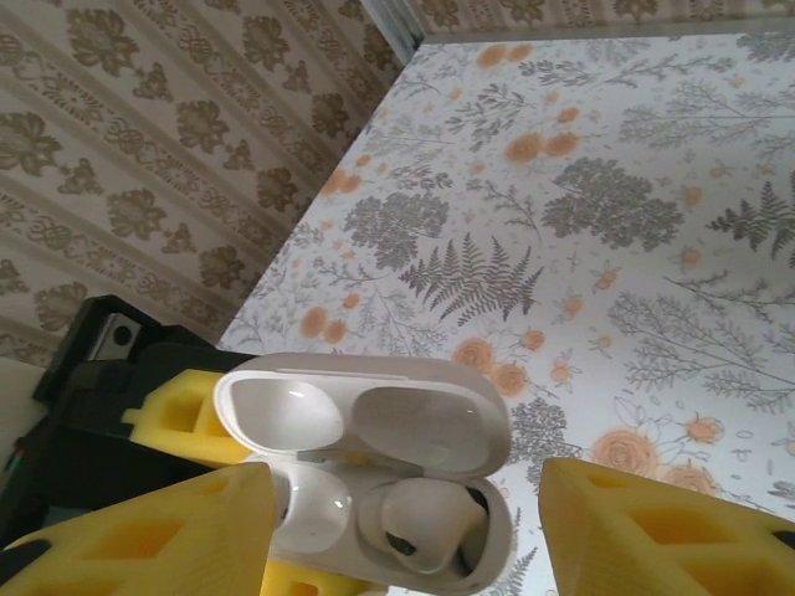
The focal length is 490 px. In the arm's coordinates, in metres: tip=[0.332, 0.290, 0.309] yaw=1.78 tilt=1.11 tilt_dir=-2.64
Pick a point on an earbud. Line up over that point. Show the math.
Earbud: pixel (429, 522)
Spot straight below the gripper: (407, 482)
Offset right in the image: about 0.005 m
Offset up in the image: about -0.008 m
Image right, in the arm's axes = (cos(yaw), sin(yaw)) = (cos(1.78), sin(1.78)) = (-0.208, 0.978)
Image up, in the arm's axes = (-sin(yaw), cos(yaw)) = (-0.978, -0.208)
Move = offset right * image right + offset up * image up = 0.005 * (-0.208, 0.978) + (-0.008) * (-0.978, -0.208) = (0.007, 0.007) m
Goal = tip + move = (0.332, 0.290) + (0.007, 0.007) = (0.339, 0.297) m
Distance to move = sqrt(0.007^2 + 0.007^2) = 0.010 m
Lined up before the move (within 0.02 m)? 0.010 < 0.02, so yes
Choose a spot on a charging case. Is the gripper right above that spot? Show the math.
Charging case: pixel (401, 416)
Spot straight below the gripper: (407, 482)
Offset right in the image: about 0.006 m
Offset up in the image: about 0.009 m
Image right, in the arm's axes = (cos(yaw), sin(yaw)) = (cos(1.78), sin(1.78)) = (-0.208, 0.978)
Image up, in the arm's axes = (-sin(yaw), cos(yaw)) = (-0.978, -0.208)
Move = offset right * image right + offset up * image up = 0.006 * (-0.208, 0.978) + 0.009 * (-0.978, -0.208) = (-0.010, 0.004) m
Goal = tip + move = (0.332, 0.290) + (-0.010, 0.004) = (0.322, 0.294) m
Distance to move = sqrt((-0.010)^2 + 0.004^2) = 0.011 m
Lined up (within 0.02 m)? 0.011 < 0.02, so yes
